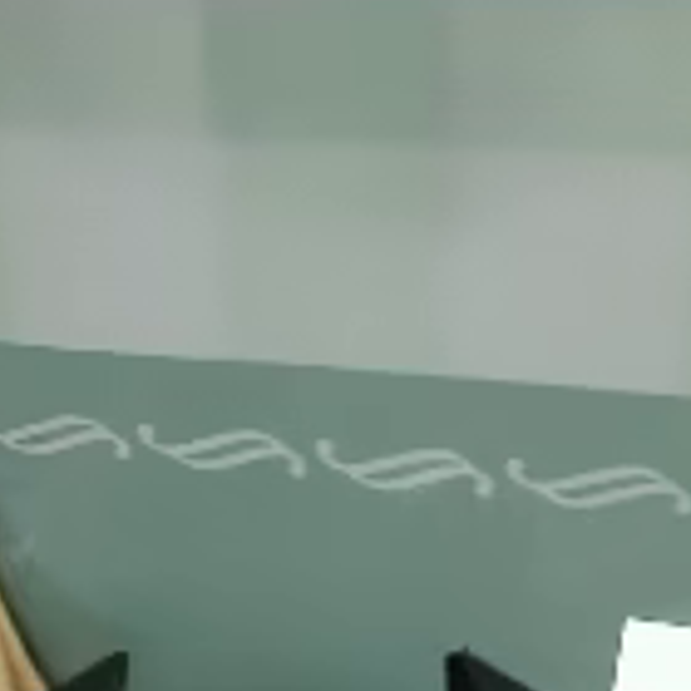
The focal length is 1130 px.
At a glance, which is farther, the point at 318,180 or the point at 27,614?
the point at 27,614

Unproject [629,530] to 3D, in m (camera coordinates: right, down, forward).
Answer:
(0.052, 0.034, 0.209)

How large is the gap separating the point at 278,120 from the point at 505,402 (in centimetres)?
6.3

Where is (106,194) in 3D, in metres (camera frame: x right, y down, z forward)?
(-0.042, -0.026, 0.201)

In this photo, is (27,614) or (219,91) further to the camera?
(27,614)

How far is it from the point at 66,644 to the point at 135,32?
5.19 inches

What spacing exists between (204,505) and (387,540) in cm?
3.7

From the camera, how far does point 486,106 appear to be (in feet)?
0.606

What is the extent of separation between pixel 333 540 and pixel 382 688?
0.037 metres

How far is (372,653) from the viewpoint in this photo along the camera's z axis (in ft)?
0.753

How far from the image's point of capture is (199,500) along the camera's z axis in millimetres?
222

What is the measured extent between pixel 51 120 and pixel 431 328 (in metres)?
0.075

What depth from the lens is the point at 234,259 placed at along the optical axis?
0.202 m

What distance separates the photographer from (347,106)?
0.618 ft

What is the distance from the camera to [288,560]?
224 mm

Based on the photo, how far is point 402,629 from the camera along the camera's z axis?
226 millimetres

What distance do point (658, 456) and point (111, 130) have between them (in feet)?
0.363

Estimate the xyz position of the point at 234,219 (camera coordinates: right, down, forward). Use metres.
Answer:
(-0.019, -0.022, 0.199)

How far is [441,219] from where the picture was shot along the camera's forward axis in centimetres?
19.3

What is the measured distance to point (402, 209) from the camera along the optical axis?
0.193m
